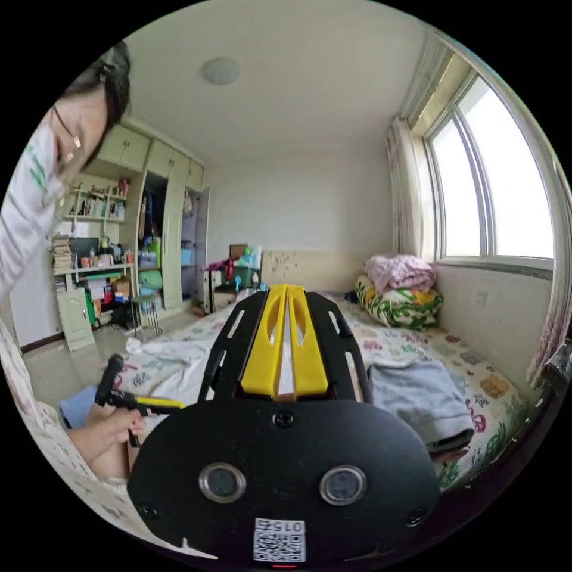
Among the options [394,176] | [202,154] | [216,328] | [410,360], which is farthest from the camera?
[202,154]

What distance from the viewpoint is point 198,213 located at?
3618mm

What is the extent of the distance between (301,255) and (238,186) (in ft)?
7.28

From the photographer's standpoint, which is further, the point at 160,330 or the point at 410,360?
the point at 160,330

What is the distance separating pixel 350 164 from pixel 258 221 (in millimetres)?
2282

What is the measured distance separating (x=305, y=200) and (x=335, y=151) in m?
1.34

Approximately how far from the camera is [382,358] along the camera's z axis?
99.5 centimetres

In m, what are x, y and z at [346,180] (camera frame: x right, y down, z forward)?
(1.206, -2.258, 2.804)

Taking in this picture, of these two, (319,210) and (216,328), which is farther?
(319,210)

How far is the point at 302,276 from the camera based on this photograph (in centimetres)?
321.4

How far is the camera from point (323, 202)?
9.846 feet

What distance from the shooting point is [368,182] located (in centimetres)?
270.0

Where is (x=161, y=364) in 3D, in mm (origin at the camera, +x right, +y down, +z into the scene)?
(-736, 421, 788)

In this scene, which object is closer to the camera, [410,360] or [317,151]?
[410,360]

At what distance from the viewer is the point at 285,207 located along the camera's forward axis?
319.5 centimetres

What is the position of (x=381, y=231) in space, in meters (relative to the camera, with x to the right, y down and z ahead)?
(1.830, -1.190, 2.807)

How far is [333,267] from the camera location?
3.10 meters

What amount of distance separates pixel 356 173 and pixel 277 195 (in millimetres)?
1686

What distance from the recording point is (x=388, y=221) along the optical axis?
273.4 cm

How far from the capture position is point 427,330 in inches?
55.27

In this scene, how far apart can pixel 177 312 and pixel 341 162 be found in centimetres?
473.3

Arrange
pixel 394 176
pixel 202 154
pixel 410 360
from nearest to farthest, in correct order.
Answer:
pixel 410 360, pixel 394 176, pixel 202 154

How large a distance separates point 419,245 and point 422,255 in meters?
0.15
